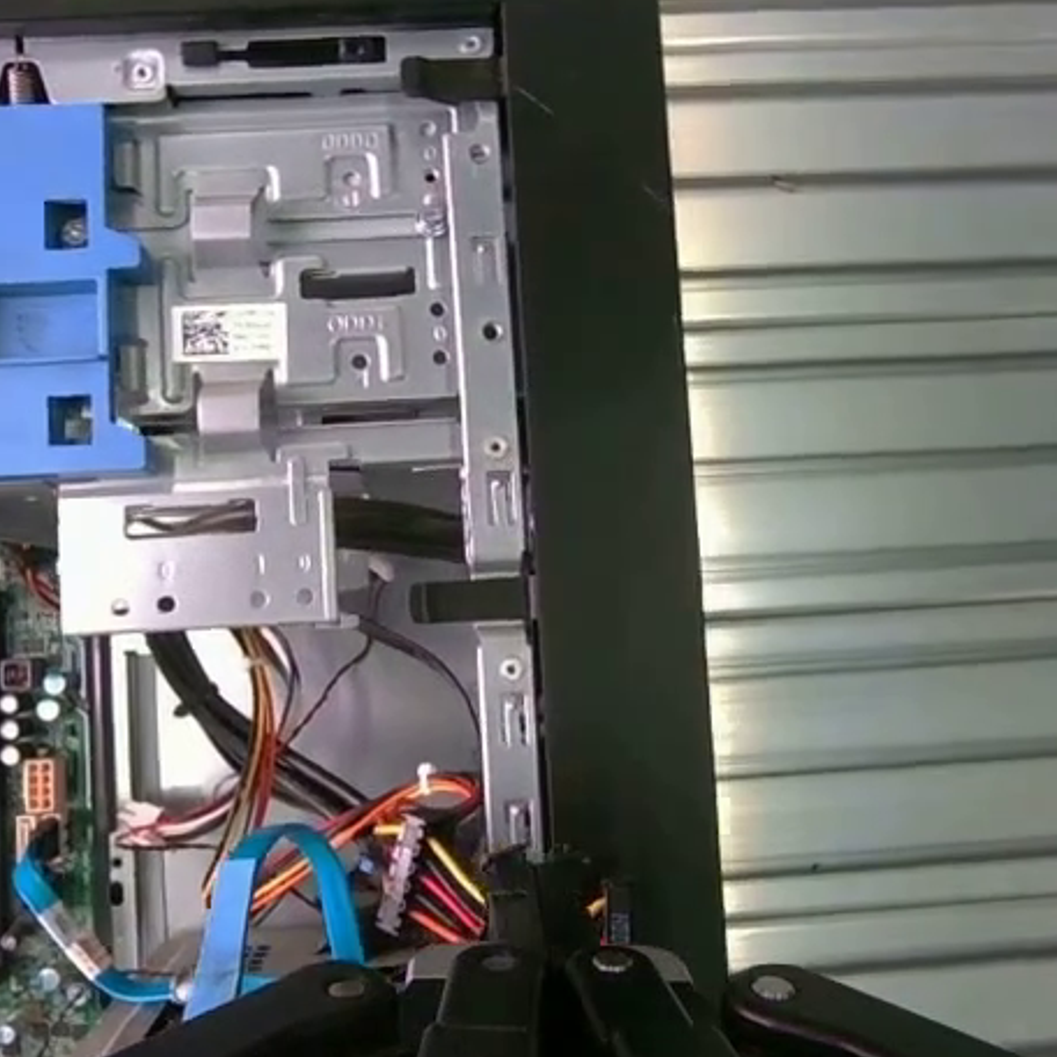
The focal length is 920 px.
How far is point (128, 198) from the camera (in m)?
0.208
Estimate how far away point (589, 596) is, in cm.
19.4
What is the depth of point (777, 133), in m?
0.385
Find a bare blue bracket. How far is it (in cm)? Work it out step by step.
Pixel: (24, 260)
Endpoints: (28, 108), (41, 476)
Size in the image = √((41 - 28)² + (476 - 108)²) = 368 px
True size ≈ 8.1 cm
Depth = focal length × true size / size in the image = 920 × 8.1 / 368 = 20.2 cm
